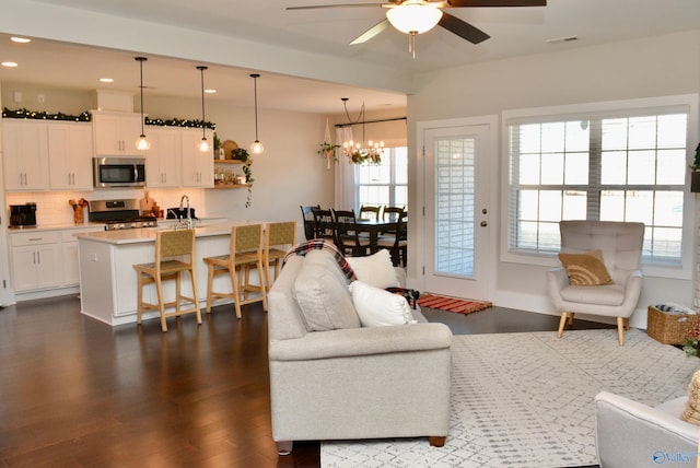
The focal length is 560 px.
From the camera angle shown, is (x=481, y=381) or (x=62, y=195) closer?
(x=481, y=381)

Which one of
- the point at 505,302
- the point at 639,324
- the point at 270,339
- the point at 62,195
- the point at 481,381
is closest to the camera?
the point at 270,339

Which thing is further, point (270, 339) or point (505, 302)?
point (505, 302)

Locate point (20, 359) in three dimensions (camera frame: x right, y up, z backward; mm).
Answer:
(-2720, -1033, -4594)

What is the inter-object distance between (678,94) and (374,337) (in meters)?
4.05

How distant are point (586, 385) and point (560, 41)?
10.7ft

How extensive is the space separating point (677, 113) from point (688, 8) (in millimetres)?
1094

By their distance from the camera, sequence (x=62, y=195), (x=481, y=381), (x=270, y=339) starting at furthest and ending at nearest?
(x=62, y=195)
(x=481, y=381)
(x=270, y=339)

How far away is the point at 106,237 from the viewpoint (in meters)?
5.75

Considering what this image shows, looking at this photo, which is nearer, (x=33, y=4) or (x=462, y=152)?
(x=33, y=4)

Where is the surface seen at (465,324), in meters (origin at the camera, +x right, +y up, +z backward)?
(1.16, -0.91, -5.62)

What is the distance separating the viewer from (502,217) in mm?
6336

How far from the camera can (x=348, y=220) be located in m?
8.48

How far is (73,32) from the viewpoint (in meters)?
4.18

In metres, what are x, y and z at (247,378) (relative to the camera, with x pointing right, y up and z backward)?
(-0.75, -1.06, -4.07)

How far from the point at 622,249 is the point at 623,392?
6.10 ft

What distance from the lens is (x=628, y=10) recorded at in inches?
171

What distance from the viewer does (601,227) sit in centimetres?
538

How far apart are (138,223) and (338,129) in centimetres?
469

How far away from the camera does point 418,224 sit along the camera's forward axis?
713cm

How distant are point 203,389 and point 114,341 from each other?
164cm

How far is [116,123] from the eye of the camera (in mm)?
7809

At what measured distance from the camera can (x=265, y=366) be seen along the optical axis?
4.33m
